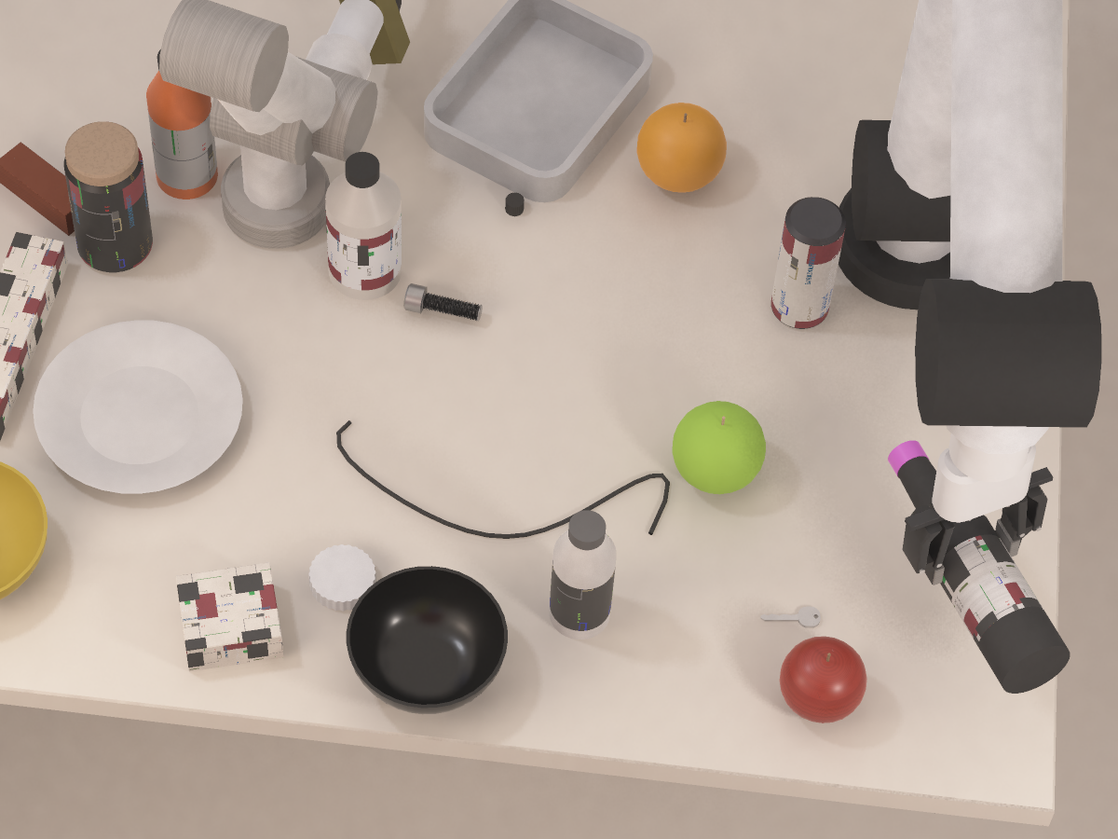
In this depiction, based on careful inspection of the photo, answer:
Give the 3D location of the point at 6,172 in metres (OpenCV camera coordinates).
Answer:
(-0.504, -0.225, 2.688)

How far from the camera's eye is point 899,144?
2.547 metres

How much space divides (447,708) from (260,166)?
542mm

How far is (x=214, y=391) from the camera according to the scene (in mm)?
2586

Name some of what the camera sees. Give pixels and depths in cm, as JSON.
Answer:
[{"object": "box", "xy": [229, 616], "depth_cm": 243.4}]

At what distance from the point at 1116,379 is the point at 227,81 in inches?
61.40

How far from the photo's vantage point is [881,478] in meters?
2.577

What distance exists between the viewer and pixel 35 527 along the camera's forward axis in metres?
2.488

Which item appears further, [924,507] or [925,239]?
[925,239]

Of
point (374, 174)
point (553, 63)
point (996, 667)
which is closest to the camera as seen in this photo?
point (996, 667)

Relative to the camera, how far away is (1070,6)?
393.7cm

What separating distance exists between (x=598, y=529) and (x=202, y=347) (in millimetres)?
444

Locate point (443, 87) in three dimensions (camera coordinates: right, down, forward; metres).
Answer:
(-0.107, -0.310, 2.751)

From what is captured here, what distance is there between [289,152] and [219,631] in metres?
0.433

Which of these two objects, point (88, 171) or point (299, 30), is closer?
point (88, 171)

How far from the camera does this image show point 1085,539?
3480 mm

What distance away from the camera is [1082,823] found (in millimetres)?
3277

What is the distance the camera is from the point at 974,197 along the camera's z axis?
85.33 inches
